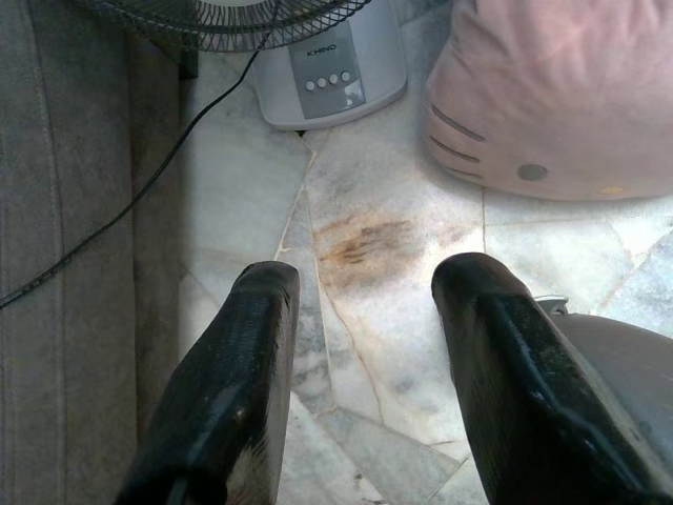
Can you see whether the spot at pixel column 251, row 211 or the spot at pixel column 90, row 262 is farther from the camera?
spot at pixel column 251, row 211
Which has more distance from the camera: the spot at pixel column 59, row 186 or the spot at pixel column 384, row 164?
spot at pixel column 384, row 164
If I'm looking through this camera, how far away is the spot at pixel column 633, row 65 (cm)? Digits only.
34.8
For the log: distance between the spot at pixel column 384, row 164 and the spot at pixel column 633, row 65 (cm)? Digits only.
33.4
